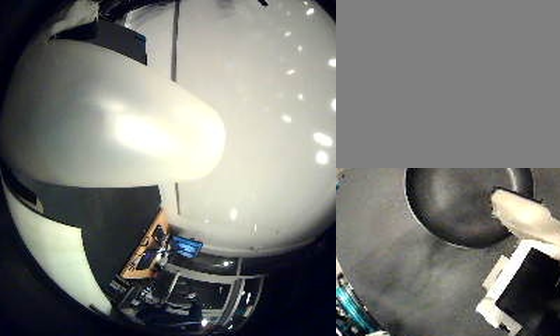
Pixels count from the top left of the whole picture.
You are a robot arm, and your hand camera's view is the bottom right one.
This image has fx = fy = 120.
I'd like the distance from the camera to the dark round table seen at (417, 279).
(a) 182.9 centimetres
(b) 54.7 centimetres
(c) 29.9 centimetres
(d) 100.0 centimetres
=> (c)
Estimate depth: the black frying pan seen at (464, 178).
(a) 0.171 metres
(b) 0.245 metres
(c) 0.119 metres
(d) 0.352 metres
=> (b)
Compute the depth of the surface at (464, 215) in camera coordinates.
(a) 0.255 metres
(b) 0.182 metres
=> (a)
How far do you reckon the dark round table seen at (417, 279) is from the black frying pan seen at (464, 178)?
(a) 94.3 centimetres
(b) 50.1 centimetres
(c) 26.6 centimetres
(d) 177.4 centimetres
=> (c)
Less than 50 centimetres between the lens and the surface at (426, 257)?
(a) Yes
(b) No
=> (a)
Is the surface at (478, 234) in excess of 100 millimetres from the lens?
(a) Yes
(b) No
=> (a)
